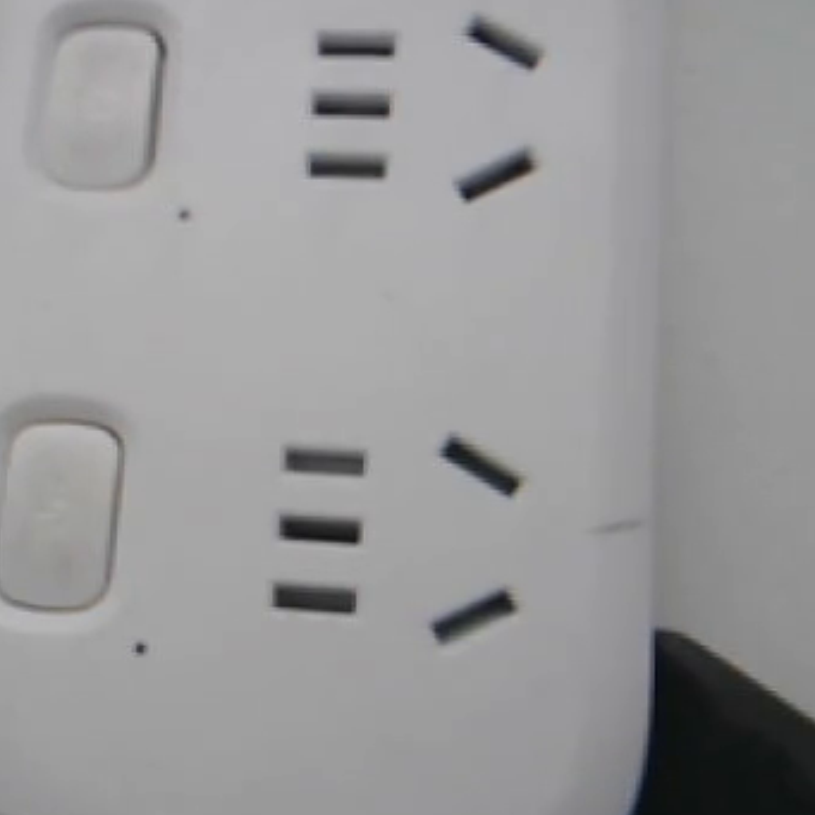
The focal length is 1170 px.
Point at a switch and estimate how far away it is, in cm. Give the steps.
Location: (56, 536)
Opposite edges: (49, 607), (66, 424)
Size in pixels = √((66 - 49)² + (607 - 424)²) = 184 px
Real size ≈ 1.7 cm
Depth = focal length · real size / size in pixels = 1170 · 1.7 / 184 = 10.8 cm
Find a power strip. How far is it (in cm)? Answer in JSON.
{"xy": [268, 613], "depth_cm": 10.4}
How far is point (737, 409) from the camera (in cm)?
13.5
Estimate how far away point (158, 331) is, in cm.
11.2
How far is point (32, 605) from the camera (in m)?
0.11
